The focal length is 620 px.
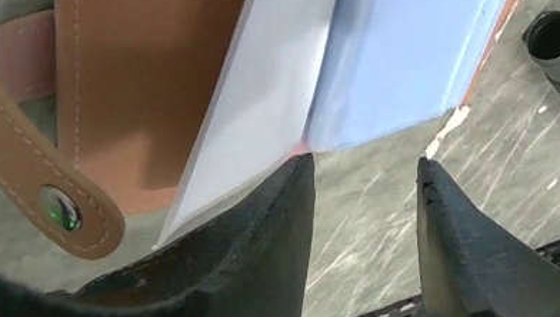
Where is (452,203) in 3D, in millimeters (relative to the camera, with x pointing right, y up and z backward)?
(31, -8, -108)

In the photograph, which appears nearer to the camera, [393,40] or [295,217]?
[295,217]

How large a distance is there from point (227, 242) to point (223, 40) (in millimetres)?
75

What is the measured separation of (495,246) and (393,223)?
0.673 ft

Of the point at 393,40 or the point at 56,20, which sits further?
the point at 393,40

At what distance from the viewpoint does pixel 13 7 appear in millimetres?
130

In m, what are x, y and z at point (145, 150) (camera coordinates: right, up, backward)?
(-0.034, 0.002, -0.167)

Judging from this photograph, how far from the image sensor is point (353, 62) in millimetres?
182

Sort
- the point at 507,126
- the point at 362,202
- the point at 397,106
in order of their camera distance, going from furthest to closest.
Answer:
the point at 507,126
the point at 362,202
the point at 397,106

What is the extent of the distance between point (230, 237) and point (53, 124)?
0.07 m

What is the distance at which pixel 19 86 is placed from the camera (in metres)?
0.14

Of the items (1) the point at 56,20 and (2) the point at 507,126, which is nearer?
(1) the point at 56,20

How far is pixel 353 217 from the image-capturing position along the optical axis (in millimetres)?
266

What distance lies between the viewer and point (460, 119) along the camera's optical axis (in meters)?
0.27

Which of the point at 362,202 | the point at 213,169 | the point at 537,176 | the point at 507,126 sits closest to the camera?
the point at 213,169

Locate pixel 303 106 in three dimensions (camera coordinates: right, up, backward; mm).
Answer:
(8, 16, -189)

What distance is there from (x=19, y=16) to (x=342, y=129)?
3.96 inches

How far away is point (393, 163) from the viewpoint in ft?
0.84

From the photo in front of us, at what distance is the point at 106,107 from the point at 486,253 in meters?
0.10

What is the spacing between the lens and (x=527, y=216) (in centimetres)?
41.2

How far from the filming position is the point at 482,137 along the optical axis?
0.29 m

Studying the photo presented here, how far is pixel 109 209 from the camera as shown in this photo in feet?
0.37

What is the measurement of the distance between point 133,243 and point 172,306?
13.4cm
